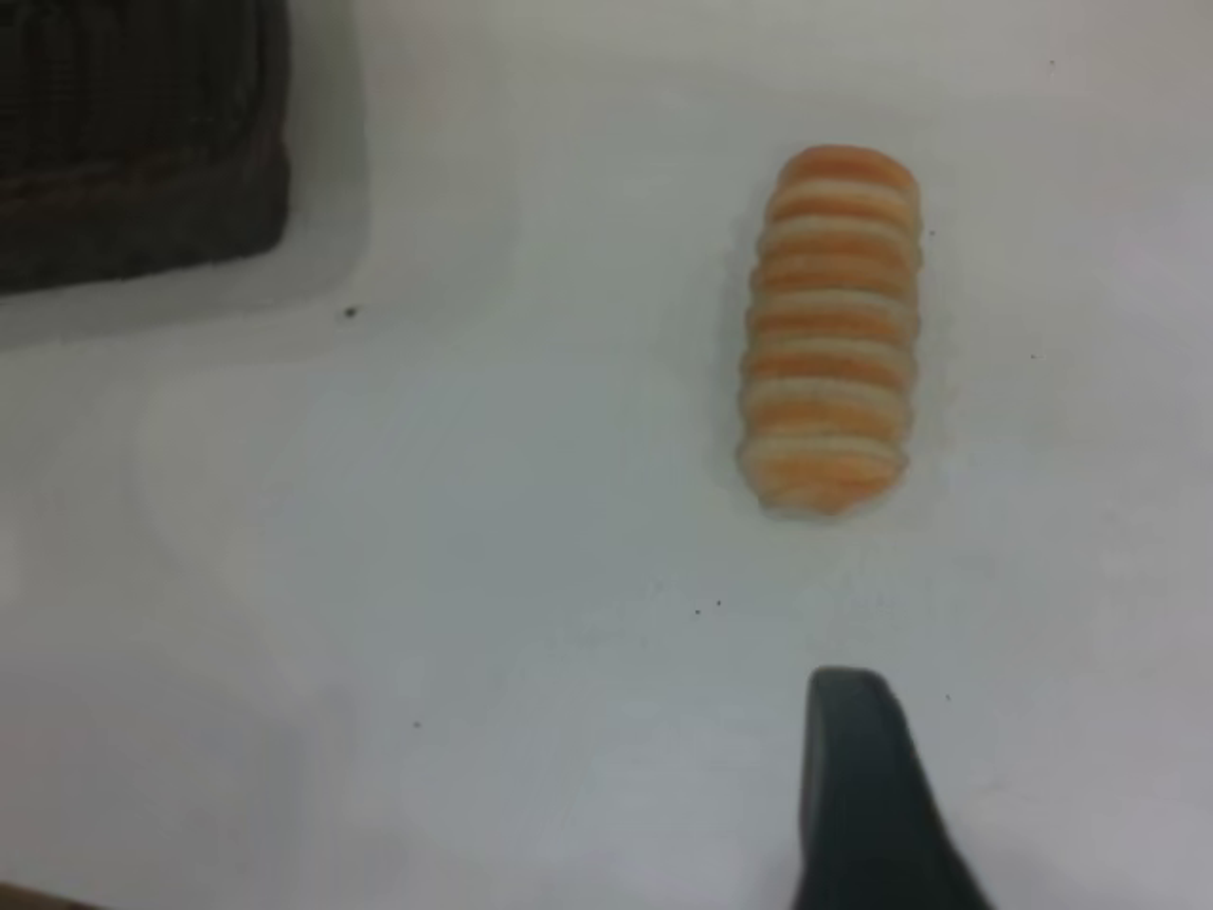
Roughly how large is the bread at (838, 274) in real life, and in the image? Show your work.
Real size ≈ 14.2 cm
Endpoints: (814, 510), (852, 146)
Size in the image = √((852 - 814)² + (510 - 146)²) = 366 px
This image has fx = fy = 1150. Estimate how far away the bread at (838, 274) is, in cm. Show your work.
Depth = focal length × real size / size in the image = 1150 × 14.2 / 366 = 44.6 cm
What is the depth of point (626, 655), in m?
0.43
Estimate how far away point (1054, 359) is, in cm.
45.3
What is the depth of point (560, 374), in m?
0.47
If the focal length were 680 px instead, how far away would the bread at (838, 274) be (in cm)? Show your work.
Depth = focal length × real size / size in the image = 680 × 14.2 / 366 = 26.4 cm
